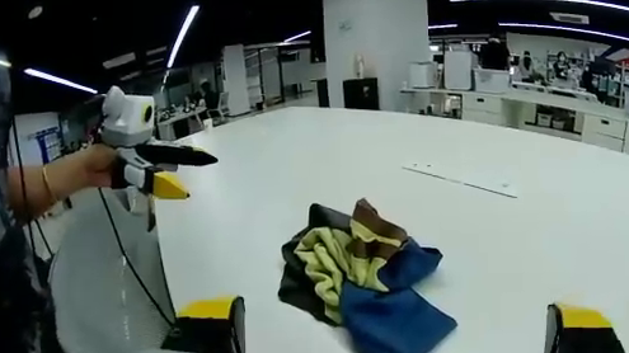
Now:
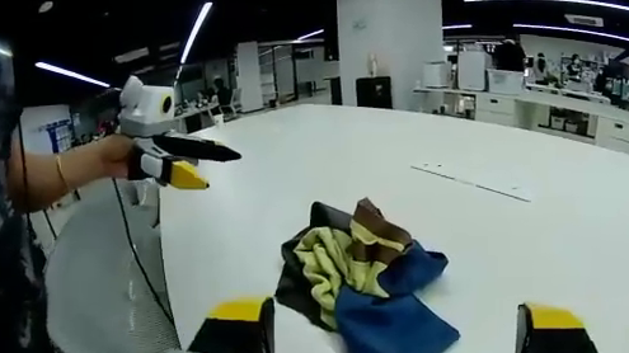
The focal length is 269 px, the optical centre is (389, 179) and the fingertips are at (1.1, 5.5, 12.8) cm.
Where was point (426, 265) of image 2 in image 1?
[421, 260]
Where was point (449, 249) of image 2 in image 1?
[441, 244]
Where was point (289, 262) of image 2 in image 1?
[290, 262]
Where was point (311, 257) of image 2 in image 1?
[312, 256]
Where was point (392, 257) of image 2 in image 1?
[390, 252]
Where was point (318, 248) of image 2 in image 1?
[318, 247]
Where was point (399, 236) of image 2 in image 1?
[396, 233]
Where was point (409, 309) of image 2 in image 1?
[408, 301]
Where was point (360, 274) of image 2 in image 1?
[361, 270]
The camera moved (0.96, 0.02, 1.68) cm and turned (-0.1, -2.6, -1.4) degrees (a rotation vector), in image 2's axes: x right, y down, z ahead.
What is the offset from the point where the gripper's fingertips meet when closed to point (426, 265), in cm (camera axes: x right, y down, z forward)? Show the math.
Same point in image 1: (421, 260)
Lens distortion: small
Without the rotation = (421, 260) rotated by (0.1, 2.6, 1.4) degrees = (431, 261)
Disparity in x = 431 - 426 = 5 px, too small to triangulate
Depth by eye: about 29.2 cm
Right of the camera: about 4.2 cm
Down from the camera: about 9.7 cm
Offset = (right, down, depth) - fingertips = (4.2, 9.7, 29.2) - (1.1, 5.5, 12.8) = (3.1, 4.2, 16.4) cm
Would closing now pinch that exact spot? no
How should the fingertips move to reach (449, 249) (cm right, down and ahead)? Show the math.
Same point in image 1: (441, 244)
Lens distortion: small
Without the rotation = (441, 244) rotated by (0.1, 2.6, 1.4) degrees = (452, 246)
Disparity in x = 452 - 449 = 3 px, too small to triangulate
Depth by eye: about 35.8 cm
Right of the camera: about 8.3 cm
Down from the camera: about 9.7 cm
Offset = (right, down, depth) - fingertips = (8.3, 9.7, 35.8) - (1.1, 5.5, 12.8) = (7.2, 4.2, 23.0) cm
Would closing now pinch that exact spot? no
